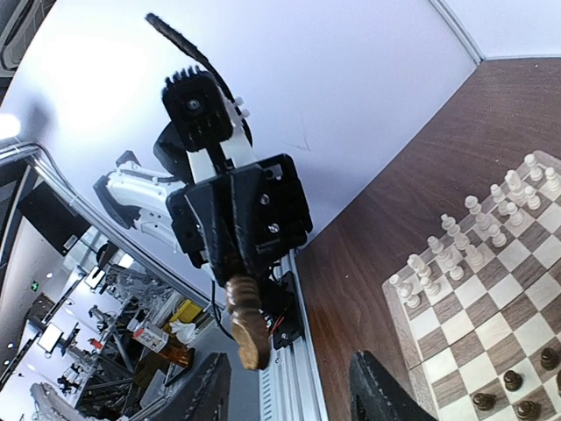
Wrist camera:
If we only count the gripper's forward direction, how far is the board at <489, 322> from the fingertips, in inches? About 3.9 inches.
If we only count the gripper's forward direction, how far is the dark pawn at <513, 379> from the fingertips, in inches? About 1.1 inches.
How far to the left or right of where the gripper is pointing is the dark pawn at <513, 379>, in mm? Estimate: 174 millimeters to the right.
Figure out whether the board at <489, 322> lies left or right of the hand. The answer is right.
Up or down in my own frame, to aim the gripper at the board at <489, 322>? Go down.
